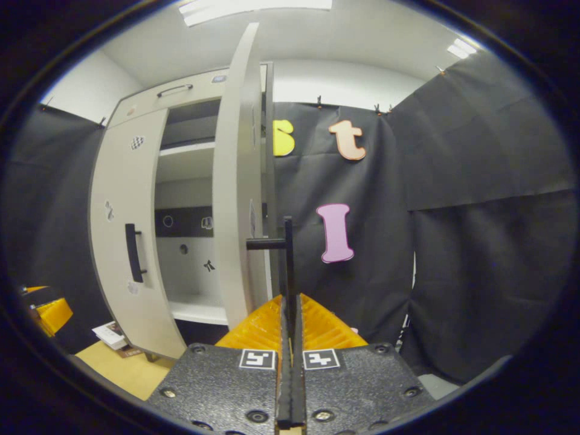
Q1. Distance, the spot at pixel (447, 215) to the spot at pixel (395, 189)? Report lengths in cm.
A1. 33.2 centimetres

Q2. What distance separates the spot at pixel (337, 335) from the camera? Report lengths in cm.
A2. 7.6 centimetres

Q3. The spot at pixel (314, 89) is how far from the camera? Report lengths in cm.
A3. 101.1 centimetres

